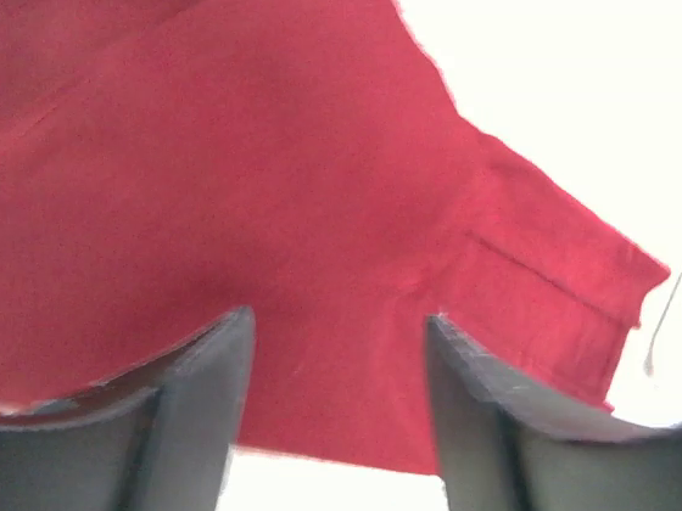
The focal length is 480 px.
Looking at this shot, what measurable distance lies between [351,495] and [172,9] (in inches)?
12.56

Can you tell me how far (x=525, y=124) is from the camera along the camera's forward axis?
14.62 inches

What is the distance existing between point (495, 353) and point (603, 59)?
0.276 meters

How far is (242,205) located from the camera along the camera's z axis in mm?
254

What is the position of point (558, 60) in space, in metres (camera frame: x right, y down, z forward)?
(0.176, -0.158, 0.380)

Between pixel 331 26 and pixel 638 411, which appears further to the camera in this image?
pixel 638 411

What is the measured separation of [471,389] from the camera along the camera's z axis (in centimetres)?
8.5

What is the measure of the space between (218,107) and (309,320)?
0.425 feet

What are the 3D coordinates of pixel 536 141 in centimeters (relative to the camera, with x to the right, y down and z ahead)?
(15.8, -9.2, 38.1)

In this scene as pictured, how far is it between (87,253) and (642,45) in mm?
501

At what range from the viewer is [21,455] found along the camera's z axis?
4.8 centimetres

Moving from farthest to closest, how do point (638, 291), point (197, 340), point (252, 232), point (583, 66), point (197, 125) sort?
point (638, 291), point (583, 66), point (252, 232), point (197, 125), point (197, 340)

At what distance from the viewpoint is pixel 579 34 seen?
0.389 meters

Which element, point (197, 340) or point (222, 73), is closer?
point (197, 340)

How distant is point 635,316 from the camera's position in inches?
20.47

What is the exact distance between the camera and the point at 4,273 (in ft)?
0.664

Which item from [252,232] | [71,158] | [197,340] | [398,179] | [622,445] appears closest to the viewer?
[622,445]

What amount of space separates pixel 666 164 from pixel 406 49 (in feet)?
1.265

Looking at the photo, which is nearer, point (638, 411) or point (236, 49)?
point (236, 49)

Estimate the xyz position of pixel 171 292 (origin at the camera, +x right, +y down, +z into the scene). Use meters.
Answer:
(-0.085, 0.019, 0.240)

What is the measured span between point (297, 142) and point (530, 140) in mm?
210

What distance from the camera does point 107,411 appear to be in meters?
0.071

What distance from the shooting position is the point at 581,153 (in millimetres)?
419
